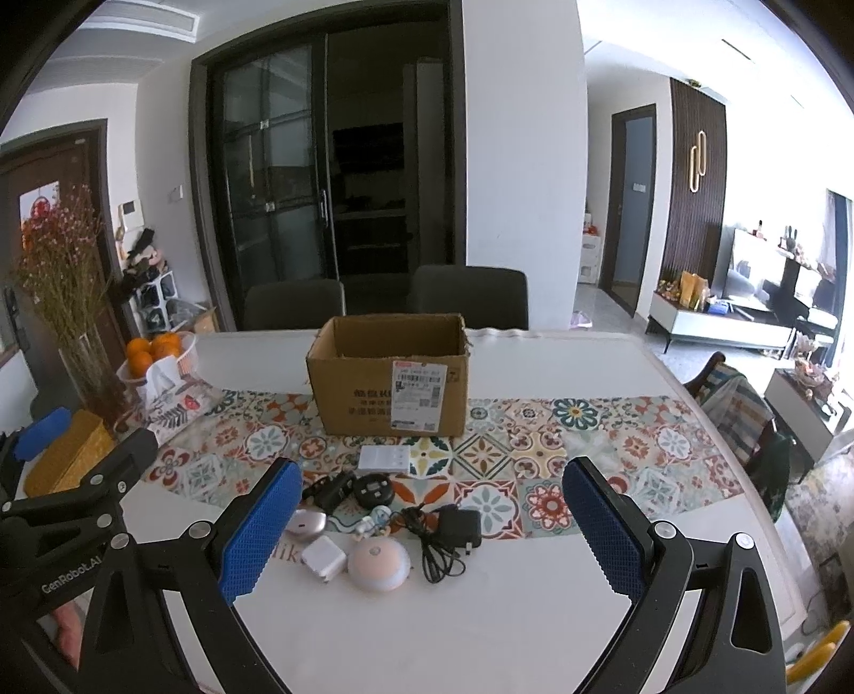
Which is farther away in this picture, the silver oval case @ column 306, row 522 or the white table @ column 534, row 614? silver oval case
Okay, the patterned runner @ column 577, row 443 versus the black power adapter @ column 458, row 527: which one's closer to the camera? black power adapter
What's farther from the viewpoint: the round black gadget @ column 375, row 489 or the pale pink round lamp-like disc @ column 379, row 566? round black gadget
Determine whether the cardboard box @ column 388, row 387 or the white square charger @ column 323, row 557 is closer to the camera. white square charger
